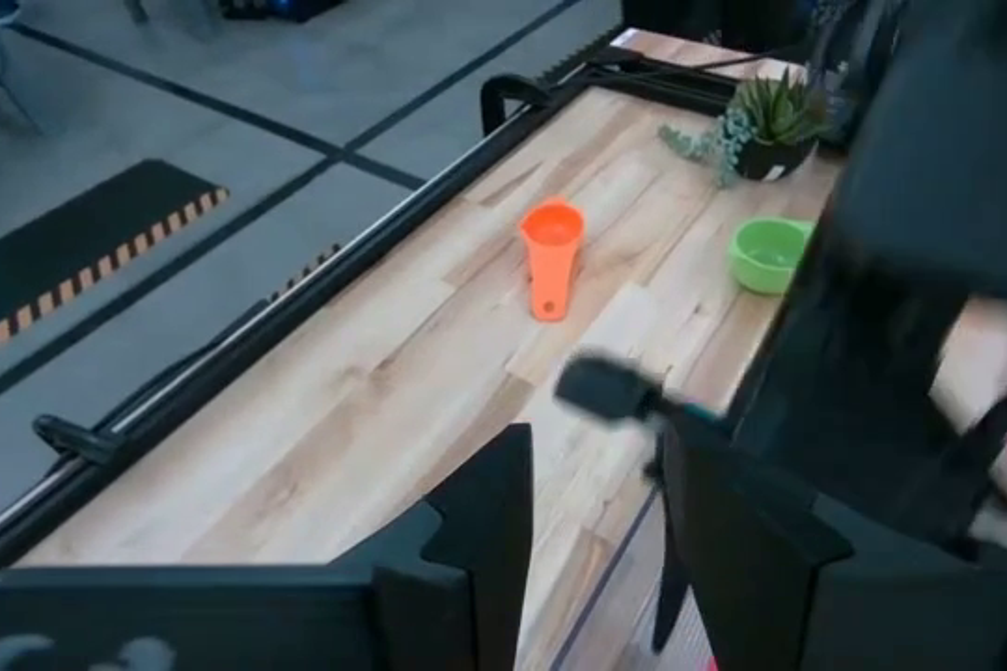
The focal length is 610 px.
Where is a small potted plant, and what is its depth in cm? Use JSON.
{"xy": [756, 146], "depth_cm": 63.1}
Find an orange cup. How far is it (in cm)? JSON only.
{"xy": [554, 222], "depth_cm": 60.6}
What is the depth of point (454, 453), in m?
0.47
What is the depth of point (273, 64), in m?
2.91
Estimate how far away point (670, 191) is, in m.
0.67
